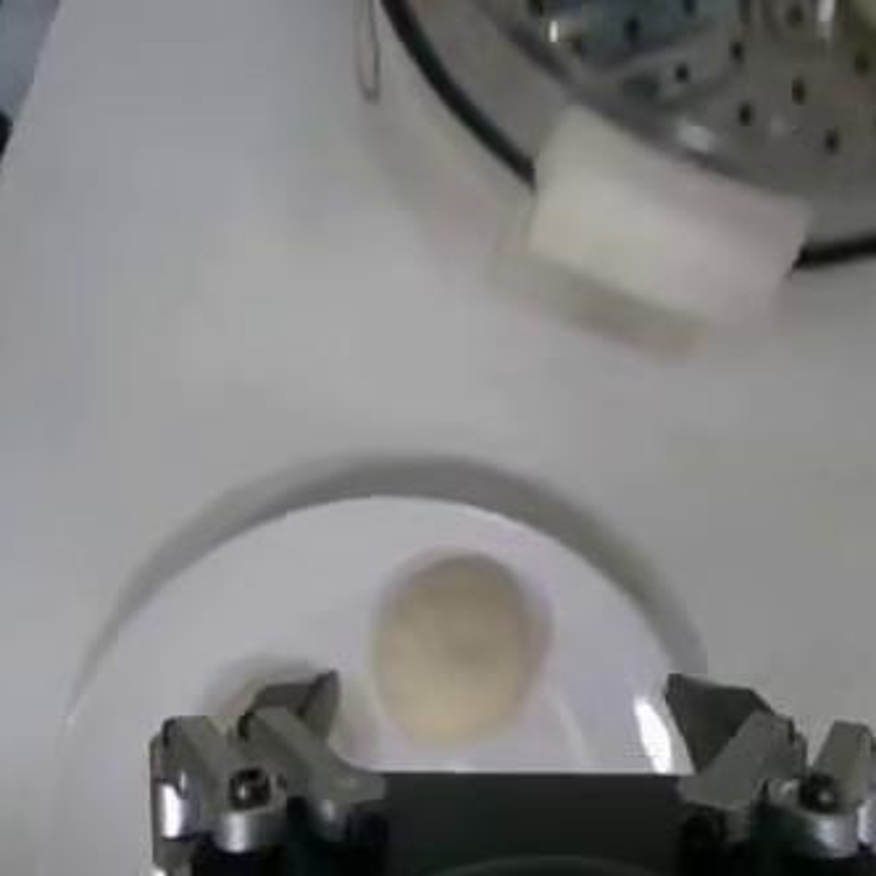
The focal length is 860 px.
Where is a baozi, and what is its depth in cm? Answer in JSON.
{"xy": [456, 643], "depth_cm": 39.8}
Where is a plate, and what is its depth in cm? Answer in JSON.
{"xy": [219, 606], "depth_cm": 38.3}
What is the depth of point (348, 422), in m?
0.41
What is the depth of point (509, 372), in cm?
41.8
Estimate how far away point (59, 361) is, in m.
0.40
